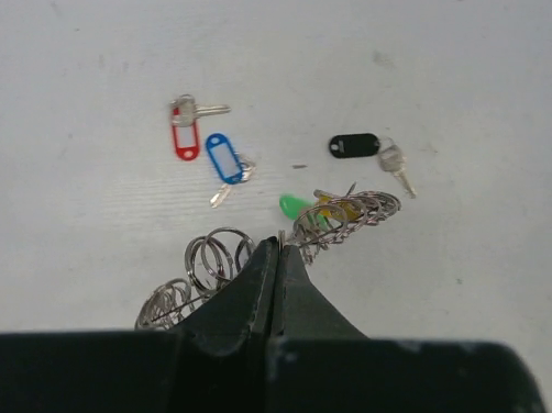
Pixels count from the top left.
Which one's further back, the spot at pixel (265, 123) or the spot at pixel (527, 400)?
The spot at pixel (265, 123) sits farther back.
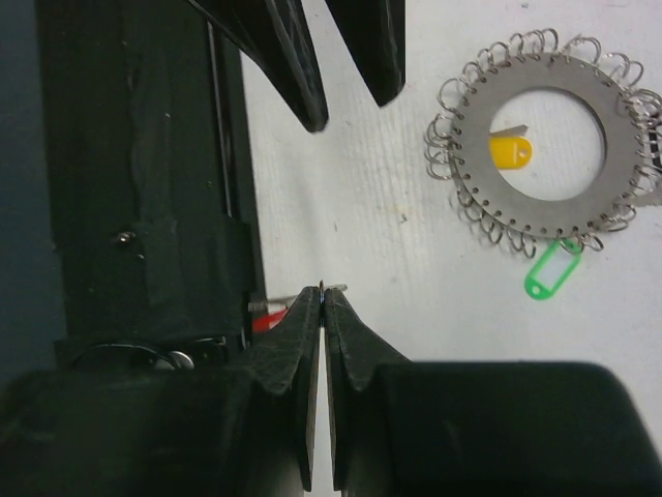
Which one's further back, the spot at pixel (89, 31) or the spot at pixel (392, 61)?
The spot at pixel (89, 31) sits farther back.
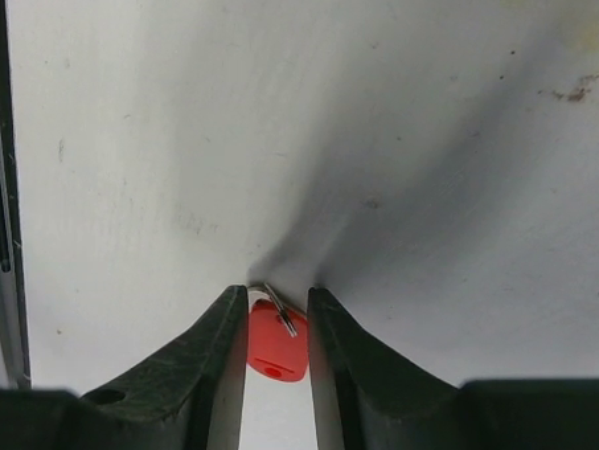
Which one's further back, the spot at pixel (143, 60) or the spot at pixel (185, 322)?
The spot at pixel (185, 322) sits farther back.
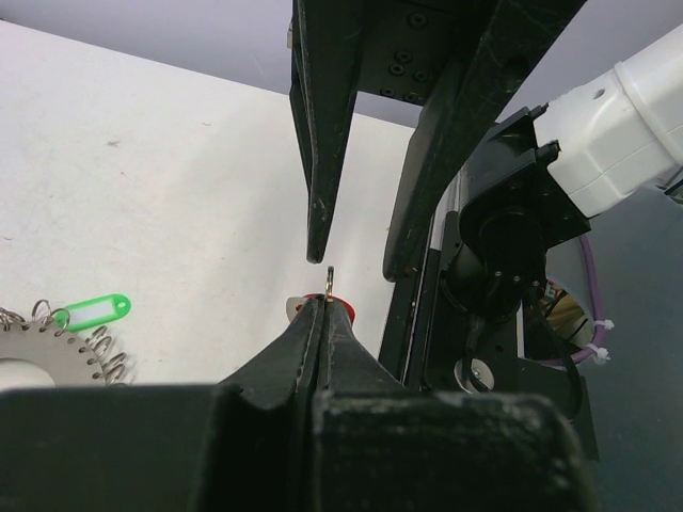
Which one's further back, the spot at pixel (237, 126) or the spot at pixel (314, 385)?
The spot at pixel (237, 126) sits farther back.
